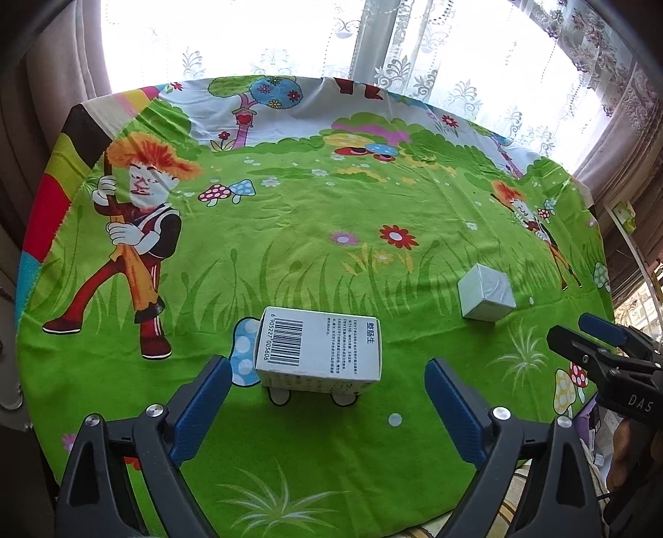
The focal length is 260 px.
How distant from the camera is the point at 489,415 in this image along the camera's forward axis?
2.60 inches

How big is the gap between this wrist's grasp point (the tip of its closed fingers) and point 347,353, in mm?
13

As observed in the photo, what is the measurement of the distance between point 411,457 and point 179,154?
40.4cm

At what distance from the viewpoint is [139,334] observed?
0.509 ft

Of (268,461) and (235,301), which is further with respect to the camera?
(235,301)

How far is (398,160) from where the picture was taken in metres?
0.350

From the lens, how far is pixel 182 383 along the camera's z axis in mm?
145

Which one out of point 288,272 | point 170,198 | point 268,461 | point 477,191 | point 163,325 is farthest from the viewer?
point 477,191

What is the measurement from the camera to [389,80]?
0.423m

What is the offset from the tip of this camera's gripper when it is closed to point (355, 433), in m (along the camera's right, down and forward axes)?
(0.019, 0.062, 0.017)

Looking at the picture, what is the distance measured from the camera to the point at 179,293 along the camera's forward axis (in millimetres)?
180

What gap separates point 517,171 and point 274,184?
56.8 centimetres

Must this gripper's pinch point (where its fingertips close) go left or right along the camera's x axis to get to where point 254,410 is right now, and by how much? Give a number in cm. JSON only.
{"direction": "left", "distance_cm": 4.6}

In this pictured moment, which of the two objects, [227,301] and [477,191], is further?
[477,191]

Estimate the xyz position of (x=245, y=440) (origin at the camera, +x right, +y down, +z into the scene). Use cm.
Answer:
(-5.1, 9.8, 13.5)

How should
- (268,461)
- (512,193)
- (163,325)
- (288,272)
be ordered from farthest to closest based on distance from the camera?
1. (512,193)
2. (288,272)
3. (163,325)
4. (268,461)

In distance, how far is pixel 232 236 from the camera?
21.8cm

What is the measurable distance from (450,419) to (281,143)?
374 mm

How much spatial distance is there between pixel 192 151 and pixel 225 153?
0.048 m

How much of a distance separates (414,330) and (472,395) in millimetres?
119

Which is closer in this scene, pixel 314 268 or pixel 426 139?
pixel 314 268

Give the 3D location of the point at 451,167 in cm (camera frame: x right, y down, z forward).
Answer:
(22.1, -21.0, 38.0)

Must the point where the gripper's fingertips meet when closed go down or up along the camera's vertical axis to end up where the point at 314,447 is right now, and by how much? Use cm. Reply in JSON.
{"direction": "down", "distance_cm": 6.8}

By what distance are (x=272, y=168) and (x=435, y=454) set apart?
0.334 m

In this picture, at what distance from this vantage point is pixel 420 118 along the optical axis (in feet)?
1.379

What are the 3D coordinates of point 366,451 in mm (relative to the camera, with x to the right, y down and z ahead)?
(26, 109, 142)

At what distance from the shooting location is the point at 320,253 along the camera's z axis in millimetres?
222
